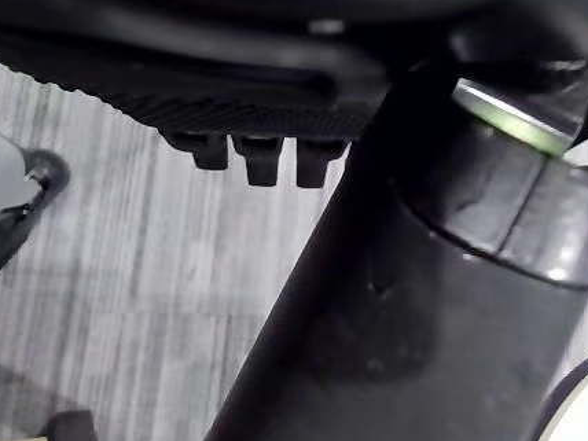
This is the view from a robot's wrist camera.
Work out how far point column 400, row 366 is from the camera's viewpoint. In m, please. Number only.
0.05
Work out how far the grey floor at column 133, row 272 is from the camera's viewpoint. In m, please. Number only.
0.61
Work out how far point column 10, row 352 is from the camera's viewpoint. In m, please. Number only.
0.57
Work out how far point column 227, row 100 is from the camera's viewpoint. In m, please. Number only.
0.07
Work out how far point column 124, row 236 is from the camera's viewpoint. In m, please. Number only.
0.61
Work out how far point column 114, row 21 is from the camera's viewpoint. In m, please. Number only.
0.05
